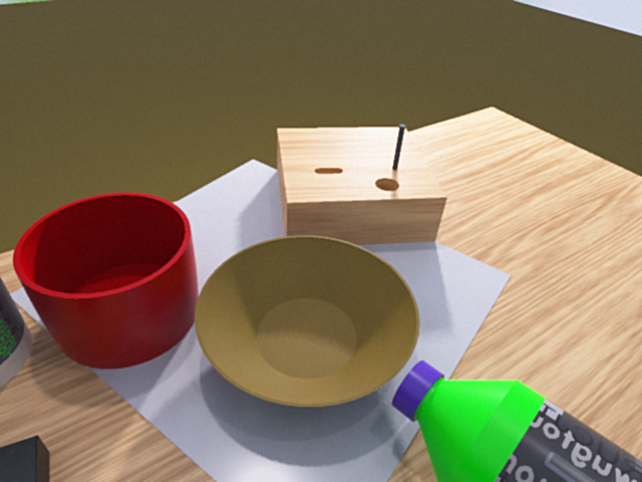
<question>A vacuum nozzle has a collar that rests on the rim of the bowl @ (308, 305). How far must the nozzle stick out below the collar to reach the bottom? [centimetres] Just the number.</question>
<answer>2.9</answer>
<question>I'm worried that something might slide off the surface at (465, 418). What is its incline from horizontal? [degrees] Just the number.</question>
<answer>45</answer>
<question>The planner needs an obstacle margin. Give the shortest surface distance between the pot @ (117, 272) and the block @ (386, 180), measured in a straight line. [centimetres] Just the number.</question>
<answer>8.0</answer>
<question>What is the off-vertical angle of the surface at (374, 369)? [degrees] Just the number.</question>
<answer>50</answer>
